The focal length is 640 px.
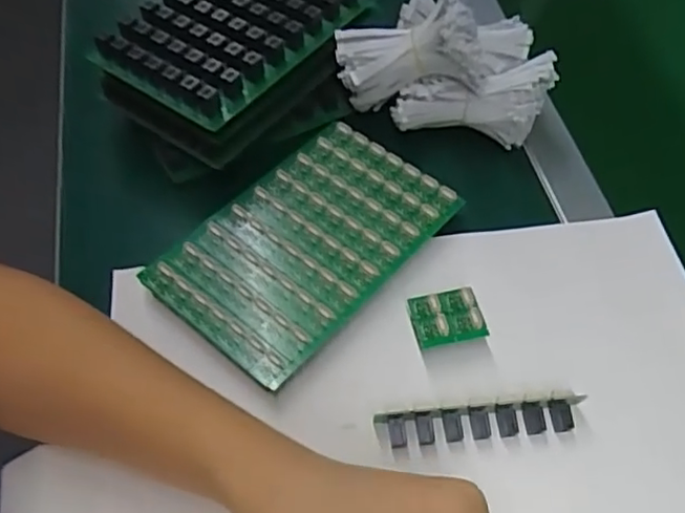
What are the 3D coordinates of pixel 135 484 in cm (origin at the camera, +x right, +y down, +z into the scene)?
(-11.5, 12.7, 35.4)

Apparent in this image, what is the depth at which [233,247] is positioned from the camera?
0.426 m

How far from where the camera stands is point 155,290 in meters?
0.410

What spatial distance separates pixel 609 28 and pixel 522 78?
91.9 cm

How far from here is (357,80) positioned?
463 mm

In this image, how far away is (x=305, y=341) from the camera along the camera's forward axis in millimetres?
385

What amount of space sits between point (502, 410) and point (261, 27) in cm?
30.3

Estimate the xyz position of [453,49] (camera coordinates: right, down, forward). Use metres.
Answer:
(0.076, -0.139, 0.446)

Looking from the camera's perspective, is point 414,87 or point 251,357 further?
point 414,87

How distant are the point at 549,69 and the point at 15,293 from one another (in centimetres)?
38.0

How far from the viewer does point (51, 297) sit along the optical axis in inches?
14.04

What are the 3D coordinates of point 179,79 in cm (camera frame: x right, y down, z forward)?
(-10.4, -11.3, 42.9)

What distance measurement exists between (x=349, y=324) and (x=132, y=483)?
0.513 feet

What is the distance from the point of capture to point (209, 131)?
0.434 m

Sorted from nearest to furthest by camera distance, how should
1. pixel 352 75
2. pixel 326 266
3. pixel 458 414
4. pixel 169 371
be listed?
pixel 169 371 → pixel 458 414 → pixel 326 266 → pixel 352 75

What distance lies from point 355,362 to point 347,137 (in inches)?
6.98

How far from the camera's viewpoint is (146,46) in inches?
17.74

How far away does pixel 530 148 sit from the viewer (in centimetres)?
50.9

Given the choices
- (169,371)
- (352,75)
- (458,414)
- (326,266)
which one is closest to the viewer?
(169,371)

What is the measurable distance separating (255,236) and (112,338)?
0.125 meters

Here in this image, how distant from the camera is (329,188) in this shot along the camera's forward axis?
0.456 meters

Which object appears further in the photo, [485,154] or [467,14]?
[485,154]

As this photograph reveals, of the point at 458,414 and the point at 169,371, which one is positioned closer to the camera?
the point at 169,371
